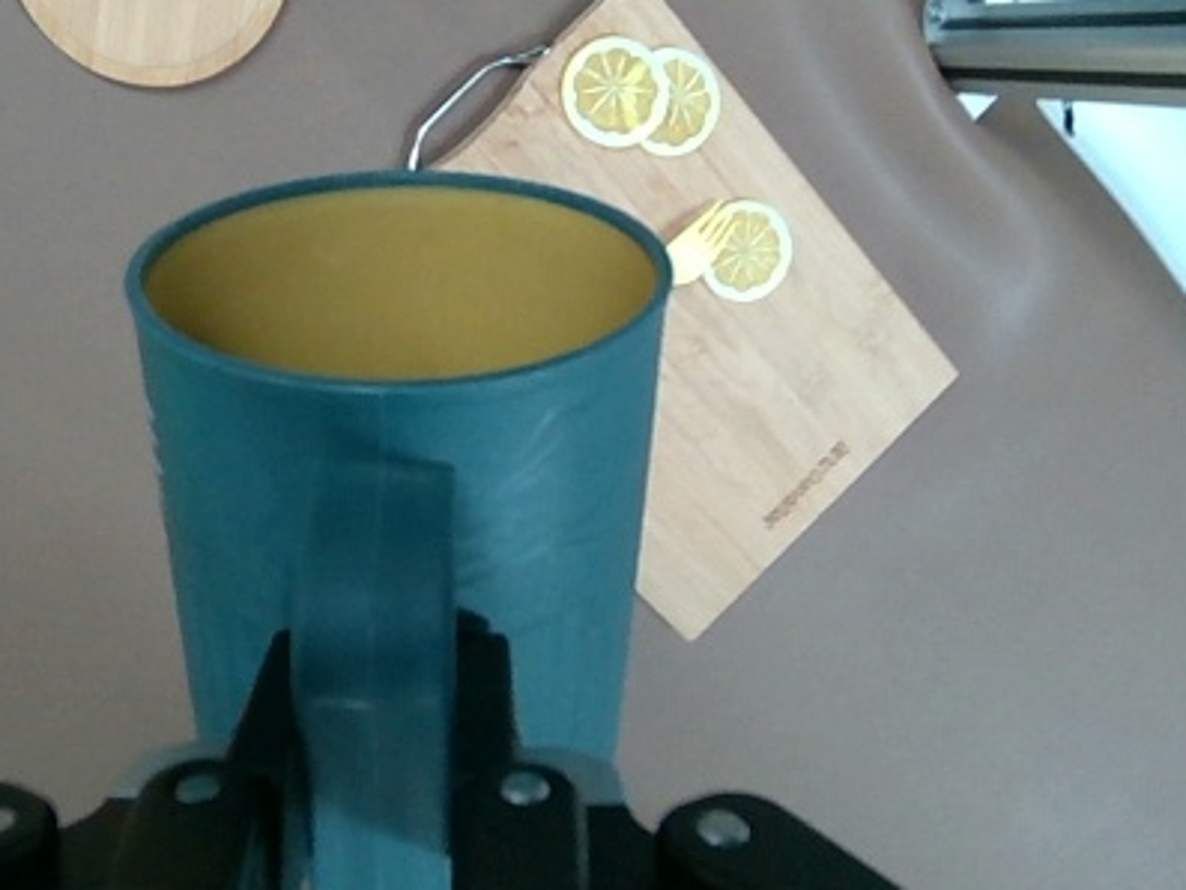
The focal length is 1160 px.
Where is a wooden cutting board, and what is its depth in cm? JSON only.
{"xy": [787, 389], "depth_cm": 69.5}
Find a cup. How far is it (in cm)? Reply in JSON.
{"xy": [401, 440], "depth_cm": 14.0}
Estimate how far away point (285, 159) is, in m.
0.612
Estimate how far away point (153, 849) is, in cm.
10.4
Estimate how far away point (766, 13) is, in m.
0.650
